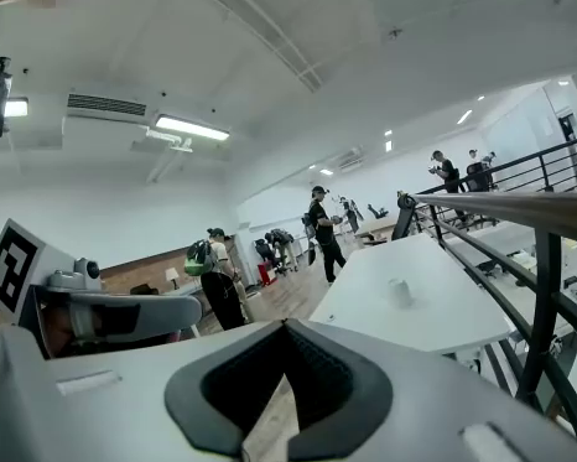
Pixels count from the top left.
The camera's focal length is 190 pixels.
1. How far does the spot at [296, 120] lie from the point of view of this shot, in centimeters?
Looks like 328.1 centimeters.
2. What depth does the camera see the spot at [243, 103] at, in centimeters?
Somewhere near 276.7 centimeters.
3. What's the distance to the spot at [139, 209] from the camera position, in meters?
It's 2.713 meters away.
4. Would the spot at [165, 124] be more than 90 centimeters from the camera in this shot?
Yes.
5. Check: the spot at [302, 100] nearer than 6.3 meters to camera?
Yes.
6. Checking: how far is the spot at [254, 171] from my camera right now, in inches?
Estimated at 157.0 inches.
